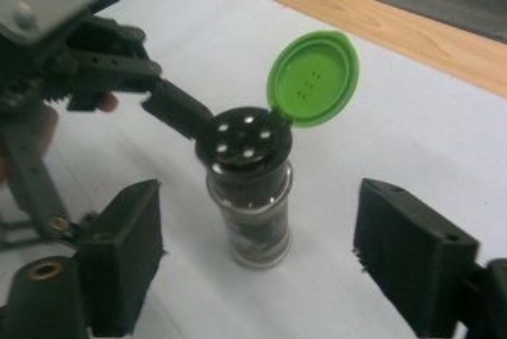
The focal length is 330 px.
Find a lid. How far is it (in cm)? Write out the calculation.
Pixel: (313, 75)
Endpoints: (285, 115), (346, 37)
Size in the image = √((346 - 285)² + (115 - 37)²) = 99 px
Physical size ≈ 3.8 cm
Depth = focal length × physical size / size in the image = 330 × 3.8 / 99 = 12.7 cm
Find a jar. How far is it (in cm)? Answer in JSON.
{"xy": [253, 210], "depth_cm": 15.3}
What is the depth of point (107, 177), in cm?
27.6
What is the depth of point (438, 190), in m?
0.227
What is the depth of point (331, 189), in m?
0.240
